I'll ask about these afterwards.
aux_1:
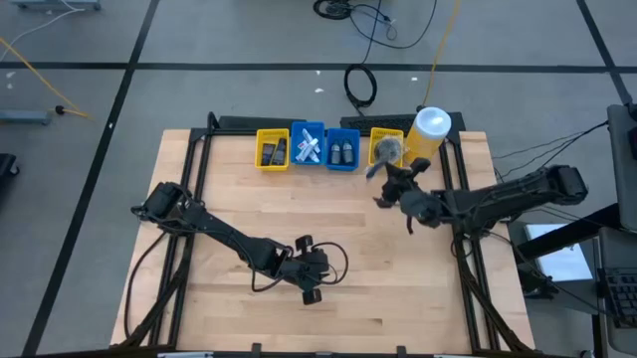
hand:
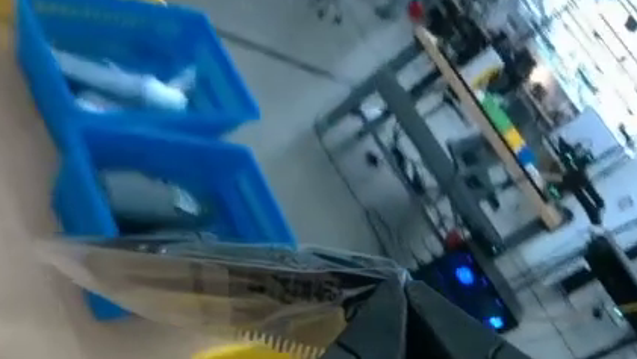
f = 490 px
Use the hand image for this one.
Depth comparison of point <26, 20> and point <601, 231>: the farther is point <601, 231>.
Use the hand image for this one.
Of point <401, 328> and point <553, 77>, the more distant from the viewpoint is point <553, 77>.
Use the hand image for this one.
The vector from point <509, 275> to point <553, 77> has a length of 1.26 metres.
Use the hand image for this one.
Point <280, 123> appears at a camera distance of 2.67 metres.
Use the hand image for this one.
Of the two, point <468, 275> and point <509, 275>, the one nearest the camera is point <468, 275>.
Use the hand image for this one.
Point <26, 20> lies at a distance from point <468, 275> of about 2.19 metres.
